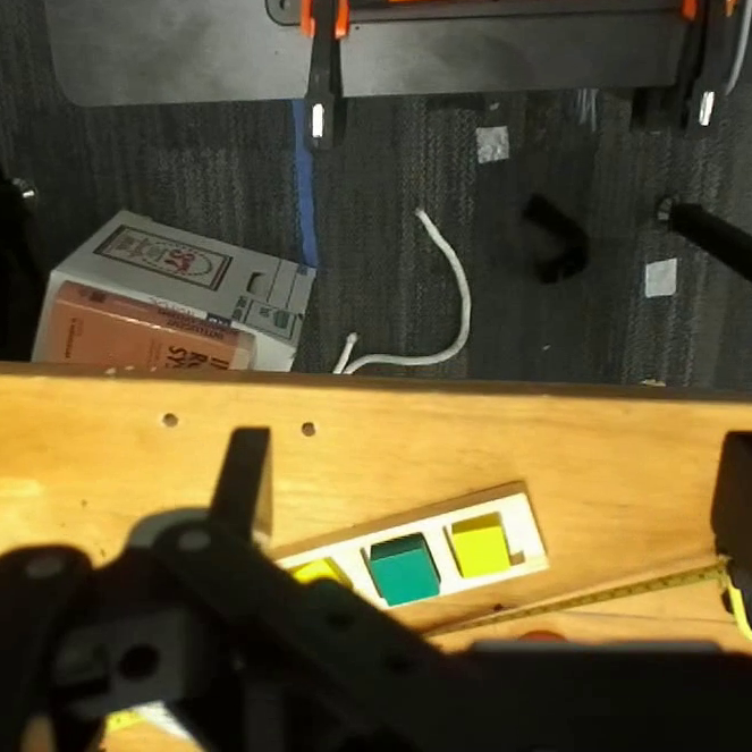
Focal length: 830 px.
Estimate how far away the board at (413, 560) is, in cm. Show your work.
Physical size ≈ 5.2 cm
Edge pixels: (401, 516), (424, 601)
Size in the image = √((424 − 401)² + (601 − 516)²) = 88 px
Distance from the camera = focal length × physical size / size in the image = 830 × 5.2 / 88 = 49.0 cm
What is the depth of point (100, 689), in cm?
11.2
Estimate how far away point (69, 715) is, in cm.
10.4
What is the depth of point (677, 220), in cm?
118.1
